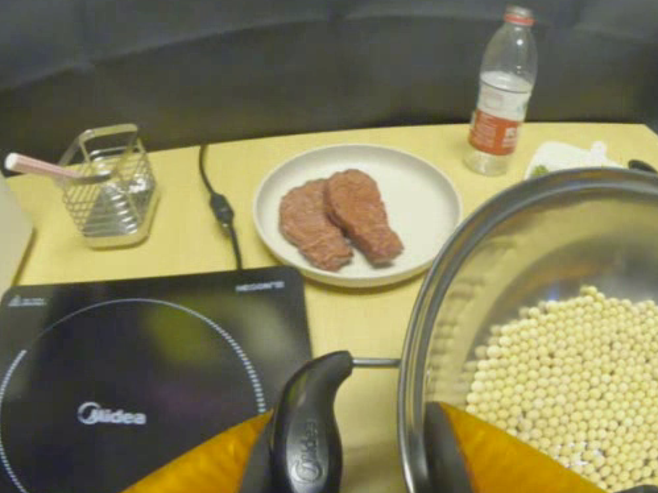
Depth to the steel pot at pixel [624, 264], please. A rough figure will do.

22 centimetres

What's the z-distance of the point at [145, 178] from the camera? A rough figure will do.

44 centimetres

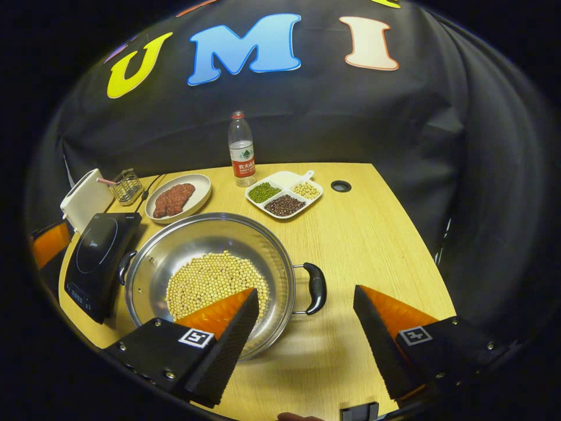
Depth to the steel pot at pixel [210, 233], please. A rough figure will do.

30 centimetres

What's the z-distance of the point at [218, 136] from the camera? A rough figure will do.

53 centimetres

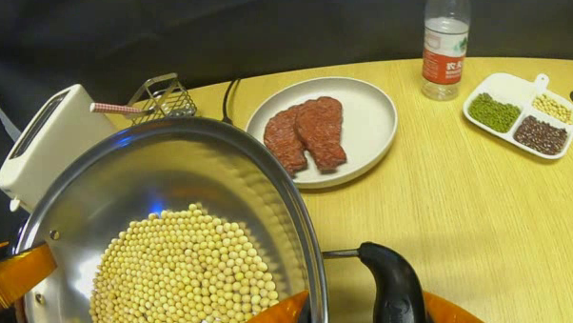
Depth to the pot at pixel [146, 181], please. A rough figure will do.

23 centimetres

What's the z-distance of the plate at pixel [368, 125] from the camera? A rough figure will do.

40 centimetres

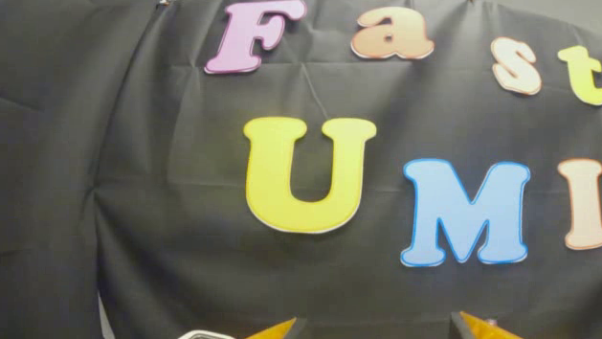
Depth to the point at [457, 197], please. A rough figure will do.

68 centimetres

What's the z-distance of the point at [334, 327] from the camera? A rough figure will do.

68 centimetres

